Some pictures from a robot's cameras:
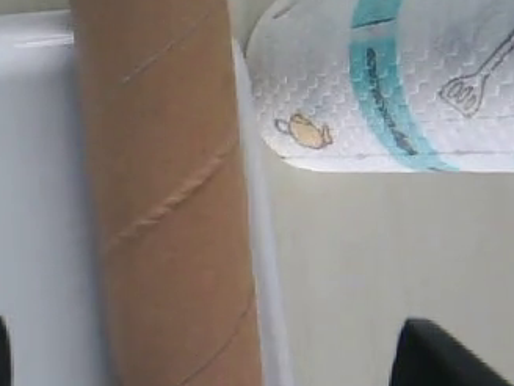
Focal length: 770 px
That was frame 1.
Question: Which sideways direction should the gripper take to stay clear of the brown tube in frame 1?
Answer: Right

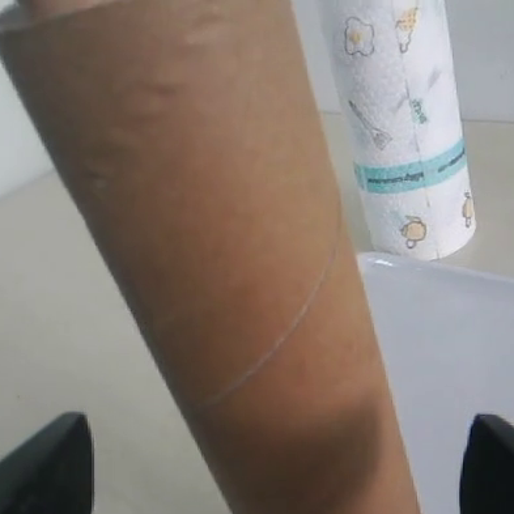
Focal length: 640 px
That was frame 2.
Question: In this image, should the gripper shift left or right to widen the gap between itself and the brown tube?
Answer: Right

